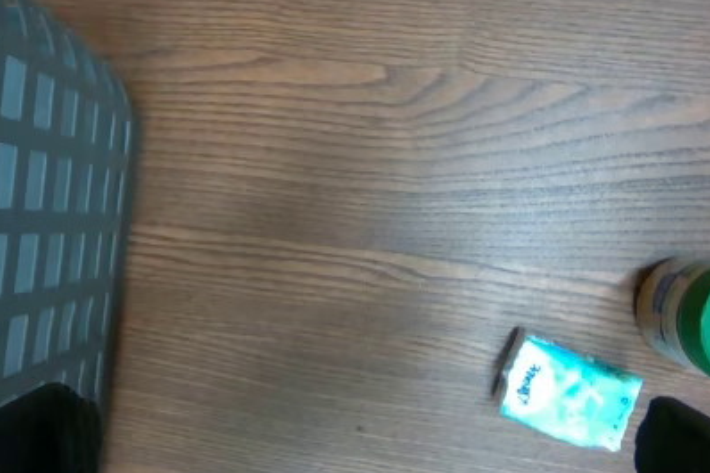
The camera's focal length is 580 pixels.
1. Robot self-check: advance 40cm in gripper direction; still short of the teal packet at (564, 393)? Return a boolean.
false
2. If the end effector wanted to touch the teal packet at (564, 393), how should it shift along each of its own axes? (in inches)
right by 4.7in, down by 6.8in, forward by 7.5in
